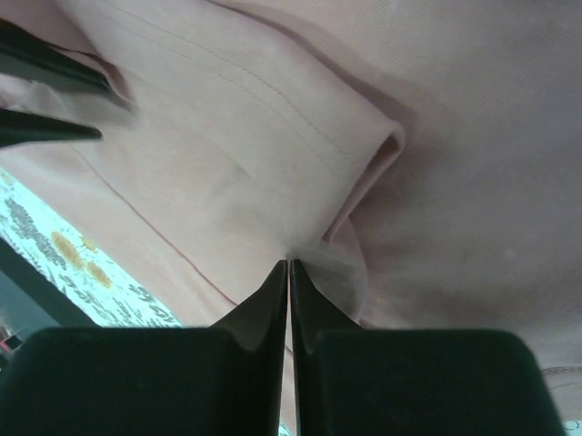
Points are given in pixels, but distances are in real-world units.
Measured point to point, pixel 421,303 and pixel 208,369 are 122 mm apart.
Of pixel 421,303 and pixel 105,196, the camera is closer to pixel 421,303.
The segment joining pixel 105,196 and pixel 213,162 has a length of 105 mm.
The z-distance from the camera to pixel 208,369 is 32 mm.
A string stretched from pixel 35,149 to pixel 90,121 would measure 70 mm.
